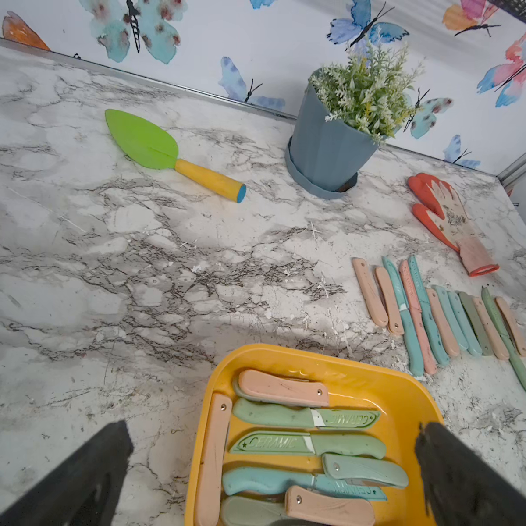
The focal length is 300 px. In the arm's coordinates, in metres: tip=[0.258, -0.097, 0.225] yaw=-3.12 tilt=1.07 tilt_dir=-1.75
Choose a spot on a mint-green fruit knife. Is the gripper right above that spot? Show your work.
Mint-green fruit knife: pixel (256, 413)
Going straight down, the gripper lands at: (198, 453)
Error right in the image ≈ 0.060 m
Error up in the image ≈ 0.033 m
Image right, in the arm's axes = (cos(yaw), sin(yaw)) = (cos(-3.12), sin(-3.12)) = (-1.000, -0.022)
Image up, in the arm's axes = (-sin(yaw), cos(yaw)) = (0.022, -1.000)
Move = error right * image right + error up * image up = 0.060 * (-1.000, -0.022) + 0.033 * (0.022, -1.000) = (-0.059, -0.034) m
Goal = tip + move = (0.258, -0.097) + (-0.059, -0.034) = (0.199, -0.131) m
Length of the move = sqrt((-0.059)^2 + (-0.034)^2) = 0.068 m
Lined up (within 0.02 m)? 0.068 >= 0.02, so no
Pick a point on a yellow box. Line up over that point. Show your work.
Yellow box: pixel (361, 386)
Going straight down, the gripper lands at: (198, 453)
Error right in the image ≈ 0.170 m
Error up in the image ≈ 0.059 m
Image right, in the arm's axes = (cos(yaw), sin(yaw)) = (cos(-3.12), sin(-3.12)) = (-1.000, -0.022)
Image up, in the arm's axes = (-sin(yaw), cos(yaw)) = (0.022, -1.000)
Move = error right * image right + error up * image up = 0.170 * (-1.000, -0.022) + 0.059 * (0.022, -1.000) = (-0.169, -0.063) m
Goal = tip + move = (0.258, -0.097) + (-0.169, -0.063) = (0.089, -0.160) m
Length of the move = sqrt((-0.169)^2 + (-0.063)^2) = 0.180 m
Already lined up (within 0.02 m)? 0.180 >= 0.02, so no
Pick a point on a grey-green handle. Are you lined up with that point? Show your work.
Grey-green handle: pixel (356, 444)
Going straight down, the gripper lands at: (198, 453)
Error right in the image ≈ 0.157 m
Error up in the image ≈ 0.009 m
Image right, in the arm's axes = (cos(yaw), sin(yaw)) = (cos(-3.12), sin(-3.12)) = (-1.000, -0.022)
Image up, in the arm's axes = (-sin(yaw), cos(yaw)) = (0.022, -1.000)
Move = error right * image right + error up * image up = 0.157 * (-1.000, -0.022) + 0.009 * (0.022, -1.000) = (-0.157, -0.012) m
Goal = tip + move = (0.258, -0.097) + (-0.157, -0.012) = (0.101, -0.109) m
Length of the move = sqrt((-0.157)^2 + (-0.012)^2) = 0.157 m
Lined up (within 0.02 m)? 0.157 >= 0.02, so no
